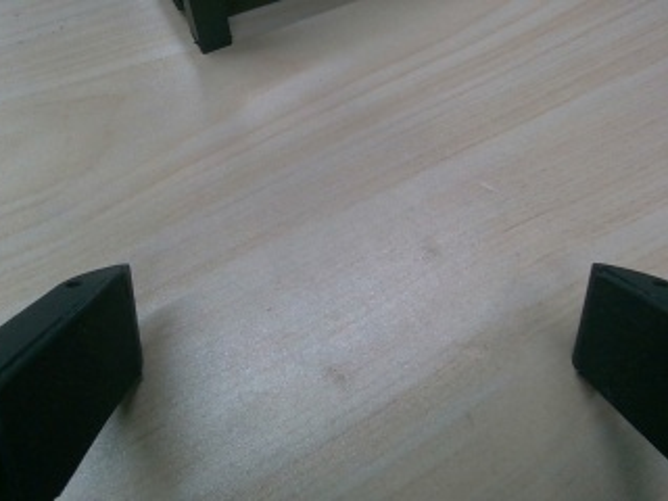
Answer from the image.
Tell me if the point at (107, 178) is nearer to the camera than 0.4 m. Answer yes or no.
Yes
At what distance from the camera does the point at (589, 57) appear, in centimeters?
18.2 cm
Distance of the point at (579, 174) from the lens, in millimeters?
157 mm
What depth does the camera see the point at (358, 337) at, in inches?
5.1 in
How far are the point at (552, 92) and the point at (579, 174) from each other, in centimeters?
3.7 cm
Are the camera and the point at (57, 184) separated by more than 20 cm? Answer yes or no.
No
